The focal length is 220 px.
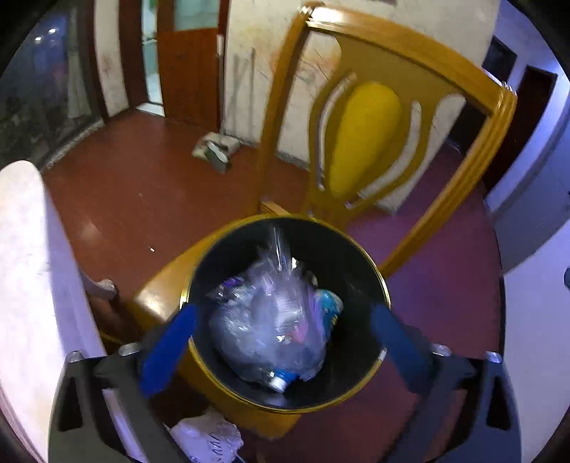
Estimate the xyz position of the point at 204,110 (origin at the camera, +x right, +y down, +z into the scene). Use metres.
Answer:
(-0.613, -1.004, 1.399)

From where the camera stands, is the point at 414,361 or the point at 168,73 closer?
the point at 414,361

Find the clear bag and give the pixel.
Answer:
(271, 321)

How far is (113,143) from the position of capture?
1.41 m

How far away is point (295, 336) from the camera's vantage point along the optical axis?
0.755 ft

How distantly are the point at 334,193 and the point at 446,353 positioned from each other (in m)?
0.40

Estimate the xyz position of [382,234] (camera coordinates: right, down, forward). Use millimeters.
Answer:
(574, -34, 1194)

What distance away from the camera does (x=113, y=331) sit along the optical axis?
70.1cm

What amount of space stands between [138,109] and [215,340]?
2796mm

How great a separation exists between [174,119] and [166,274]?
1815 millimetres

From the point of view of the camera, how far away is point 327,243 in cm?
30.1

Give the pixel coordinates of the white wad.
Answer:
(207,438)

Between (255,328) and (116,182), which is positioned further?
(116,182)

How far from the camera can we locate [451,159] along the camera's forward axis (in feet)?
6.97

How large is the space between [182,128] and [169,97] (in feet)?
1.14

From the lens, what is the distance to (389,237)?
1.19 meters

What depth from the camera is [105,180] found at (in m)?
1.16

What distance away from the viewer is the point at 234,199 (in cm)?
119.4

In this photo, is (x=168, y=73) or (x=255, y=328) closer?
(x=255, y=328)

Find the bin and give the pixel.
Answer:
(285,399)
